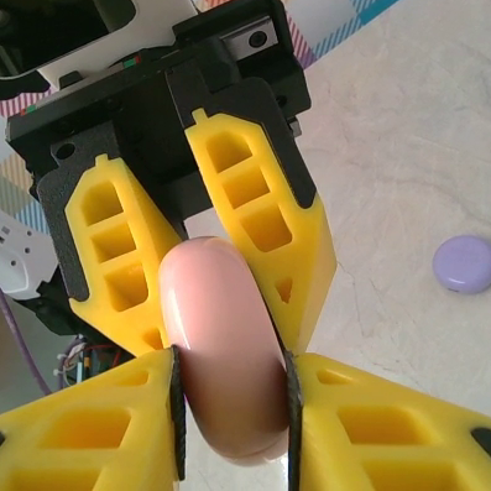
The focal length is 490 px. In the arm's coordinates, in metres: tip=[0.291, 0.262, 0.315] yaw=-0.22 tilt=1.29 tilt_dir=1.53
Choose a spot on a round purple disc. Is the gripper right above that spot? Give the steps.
Round purple disc: pixel (468, 262)
Going straight down, the gripper lands at: (234, 379)
Gap right in the picture ≈ 0.041 m
Gap up in the picture ≈ 0.192 m
Picture right, in the arm's axes = (cos(yaw), sin(yaw)) = (cos(-0.22), sin(-0.22)) = (0.976, -0.218)
Picture up, in the arm's axes = (-sin(yaw), cos(yaw)) = (0.218, 0.976)
Move = gap right × picture right + gap up × picture up = 0.041 × (0.976, -0.218) + 0.192 × (0.218, 0.976) = (0.082, 0.178) m
Target = tip + move = (0.291, 0.262) + (0.082, 0.178) = (0.373, 0.440) m
Distance to move = √(0.082² + 0.178²) = 0.196 m
Lined up (within 0.02 m)? 0.196 ≥ 0.02, so no
